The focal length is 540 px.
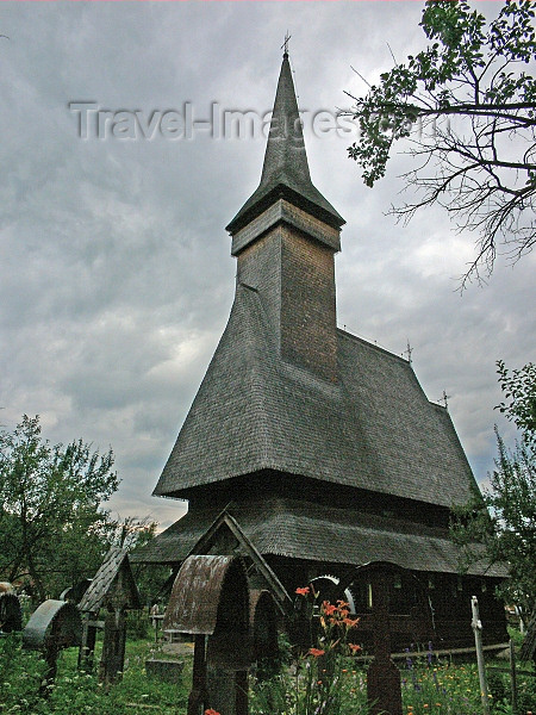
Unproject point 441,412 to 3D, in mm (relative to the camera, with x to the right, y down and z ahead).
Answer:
(9038, 2889, 28328)

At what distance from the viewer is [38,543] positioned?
16312mm

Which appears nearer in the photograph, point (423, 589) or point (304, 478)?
point (423, 589)

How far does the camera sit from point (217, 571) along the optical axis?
4625mm

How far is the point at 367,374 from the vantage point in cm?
2353

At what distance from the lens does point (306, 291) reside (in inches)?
808

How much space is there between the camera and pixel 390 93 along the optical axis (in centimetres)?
657

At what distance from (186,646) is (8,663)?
920 cm

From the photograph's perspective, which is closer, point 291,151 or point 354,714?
point 354,714

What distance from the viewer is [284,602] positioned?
1076 centimetres

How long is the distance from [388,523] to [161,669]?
409 inches

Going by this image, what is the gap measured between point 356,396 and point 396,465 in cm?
307

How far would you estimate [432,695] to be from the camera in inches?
262

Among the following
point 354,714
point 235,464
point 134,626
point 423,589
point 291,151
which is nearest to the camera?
point 354,714

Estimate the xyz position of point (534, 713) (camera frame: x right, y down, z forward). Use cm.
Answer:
(345, 460, 703)

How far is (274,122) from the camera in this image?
81.4 feet

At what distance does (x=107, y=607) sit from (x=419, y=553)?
11.9 m

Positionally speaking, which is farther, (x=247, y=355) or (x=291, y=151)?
(x=291, y=151)

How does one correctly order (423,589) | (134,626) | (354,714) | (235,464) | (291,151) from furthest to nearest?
(291,151)
(134,626)
(235,464)
(423,589)
(354,714)

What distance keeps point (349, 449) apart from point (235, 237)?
34.6 ft

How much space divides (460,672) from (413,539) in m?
6.60

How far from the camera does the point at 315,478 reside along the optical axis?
1550cm

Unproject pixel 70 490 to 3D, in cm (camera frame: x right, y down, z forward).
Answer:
(-595, 401, 1639)
